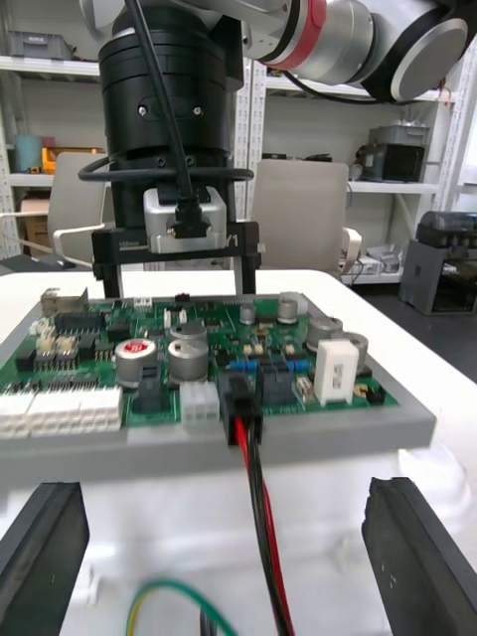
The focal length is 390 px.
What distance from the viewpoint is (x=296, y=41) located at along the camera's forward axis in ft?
1.034

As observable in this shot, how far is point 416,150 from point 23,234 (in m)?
2.680

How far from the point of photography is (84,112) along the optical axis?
8.557 feet

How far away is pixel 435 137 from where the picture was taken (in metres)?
2.763

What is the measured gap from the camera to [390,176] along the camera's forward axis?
2.801 m

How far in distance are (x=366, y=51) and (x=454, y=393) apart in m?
0.378

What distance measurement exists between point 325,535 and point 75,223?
187.5 centimetres

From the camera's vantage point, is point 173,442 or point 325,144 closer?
point 173,442

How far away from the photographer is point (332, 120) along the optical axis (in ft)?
9.647

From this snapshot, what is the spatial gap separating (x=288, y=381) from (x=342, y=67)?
1.103 ft

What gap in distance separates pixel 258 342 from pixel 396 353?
39.3 cm

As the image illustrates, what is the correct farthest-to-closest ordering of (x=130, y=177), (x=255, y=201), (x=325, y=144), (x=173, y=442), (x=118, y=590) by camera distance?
(x=325, y=144) > (x=255, y=201) > (x=130, y=177) > (x=118, y=590) > (x=173, y=442)

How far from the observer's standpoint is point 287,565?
7.01 inches

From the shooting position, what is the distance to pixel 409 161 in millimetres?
2757

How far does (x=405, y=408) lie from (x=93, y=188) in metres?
1.854

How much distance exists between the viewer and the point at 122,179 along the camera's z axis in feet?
0.775

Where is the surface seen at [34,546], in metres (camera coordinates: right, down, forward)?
(-0.045, 0.052, 0.087)

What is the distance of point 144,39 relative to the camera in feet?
0.579

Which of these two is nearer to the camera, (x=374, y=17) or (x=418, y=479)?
(x=418, y=479)

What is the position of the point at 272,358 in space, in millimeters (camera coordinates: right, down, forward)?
(19, 21, 201)

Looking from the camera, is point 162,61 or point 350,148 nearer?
point 162,61

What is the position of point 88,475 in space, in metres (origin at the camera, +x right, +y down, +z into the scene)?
(-0.054, 0.058, 0.142)

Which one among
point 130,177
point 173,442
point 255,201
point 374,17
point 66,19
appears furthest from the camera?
point 66,19
